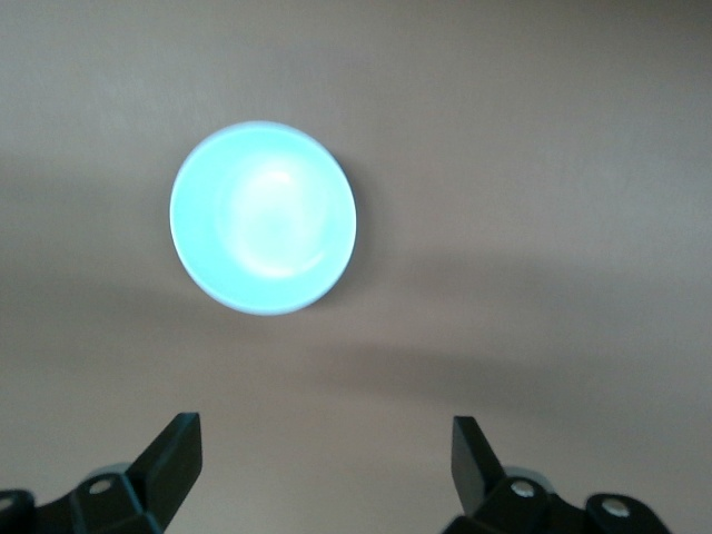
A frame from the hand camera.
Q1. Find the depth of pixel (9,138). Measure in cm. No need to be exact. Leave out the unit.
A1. 31

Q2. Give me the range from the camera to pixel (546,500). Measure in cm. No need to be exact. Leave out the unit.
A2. 10

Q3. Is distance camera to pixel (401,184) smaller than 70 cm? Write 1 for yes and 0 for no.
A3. 1

